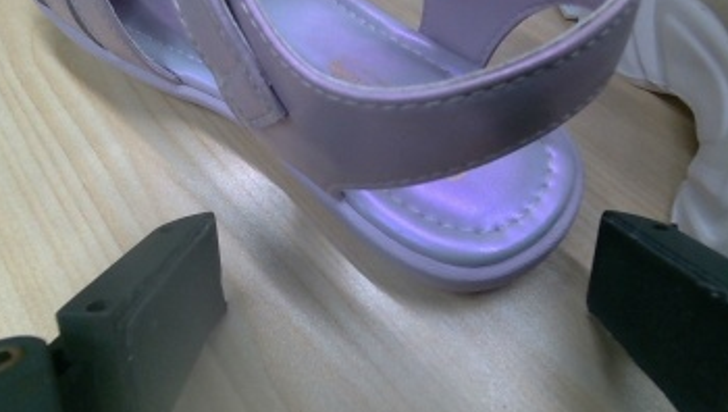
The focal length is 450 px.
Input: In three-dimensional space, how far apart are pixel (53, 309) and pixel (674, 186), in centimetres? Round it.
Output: 15 cm
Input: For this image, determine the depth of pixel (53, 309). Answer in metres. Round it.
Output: 0.10 m
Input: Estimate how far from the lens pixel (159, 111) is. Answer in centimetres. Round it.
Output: 13 cm
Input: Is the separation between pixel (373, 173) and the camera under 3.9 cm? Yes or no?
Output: no
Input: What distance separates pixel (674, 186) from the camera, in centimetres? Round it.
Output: 11 cm
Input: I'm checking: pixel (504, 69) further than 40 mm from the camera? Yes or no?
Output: yes
